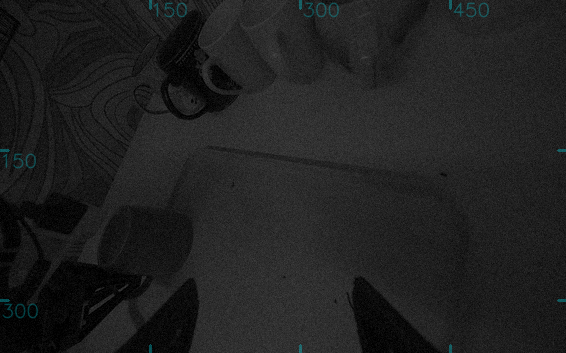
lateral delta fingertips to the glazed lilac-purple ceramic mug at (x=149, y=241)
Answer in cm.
From here, 15.3 cm left.
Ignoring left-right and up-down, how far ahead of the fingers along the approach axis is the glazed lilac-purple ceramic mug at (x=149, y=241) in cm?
It's 13.0 cm.
